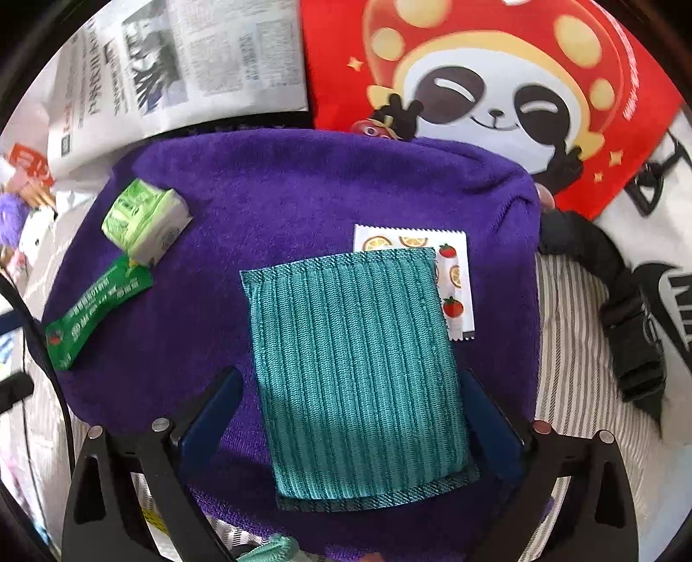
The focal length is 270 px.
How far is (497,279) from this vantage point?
125mm

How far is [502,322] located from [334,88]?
0.529 ft

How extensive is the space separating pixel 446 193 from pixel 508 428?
13.2cm

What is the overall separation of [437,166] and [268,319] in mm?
124

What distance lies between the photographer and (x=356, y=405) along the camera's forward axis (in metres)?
0.098

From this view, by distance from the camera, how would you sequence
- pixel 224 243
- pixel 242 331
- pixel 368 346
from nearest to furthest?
1. pixel 368 346
2. pixel 242 331
3. pixel 224 243

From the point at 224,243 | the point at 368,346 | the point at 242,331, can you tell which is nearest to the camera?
the point at 368,346

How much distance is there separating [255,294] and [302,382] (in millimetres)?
45

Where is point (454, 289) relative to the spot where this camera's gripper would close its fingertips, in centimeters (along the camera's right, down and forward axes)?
(5.3, -3.9, 0.4)

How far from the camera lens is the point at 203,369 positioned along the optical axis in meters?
0.122

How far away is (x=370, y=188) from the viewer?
0.156 metres

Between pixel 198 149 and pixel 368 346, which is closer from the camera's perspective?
pixel 368 346

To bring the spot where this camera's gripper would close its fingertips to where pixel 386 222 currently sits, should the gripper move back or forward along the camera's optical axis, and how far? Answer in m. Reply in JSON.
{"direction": "forward", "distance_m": 0.021}

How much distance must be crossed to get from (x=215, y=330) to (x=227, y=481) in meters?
0.081

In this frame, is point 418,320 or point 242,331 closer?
point 418,320

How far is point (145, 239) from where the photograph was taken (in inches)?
5.16

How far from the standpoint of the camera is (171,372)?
121 millimetres

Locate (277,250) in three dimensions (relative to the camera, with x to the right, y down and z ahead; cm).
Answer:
(-4.2, -2.5, 14.7)

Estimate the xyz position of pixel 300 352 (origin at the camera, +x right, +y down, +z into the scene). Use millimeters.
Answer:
(-21, 24, 106)

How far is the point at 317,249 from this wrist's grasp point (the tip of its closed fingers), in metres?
0.067

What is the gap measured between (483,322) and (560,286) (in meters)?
0.082

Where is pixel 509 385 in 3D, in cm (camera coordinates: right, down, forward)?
(6.8, 3.9, 9.6)

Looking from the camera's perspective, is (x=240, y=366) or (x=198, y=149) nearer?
(x=240, y=366)

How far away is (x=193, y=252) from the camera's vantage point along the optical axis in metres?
0.150

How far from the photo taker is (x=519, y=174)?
0.120 metres

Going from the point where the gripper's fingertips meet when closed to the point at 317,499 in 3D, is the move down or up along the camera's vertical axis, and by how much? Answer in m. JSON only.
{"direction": "down", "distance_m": 0.050}

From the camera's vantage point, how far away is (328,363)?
0.104 m
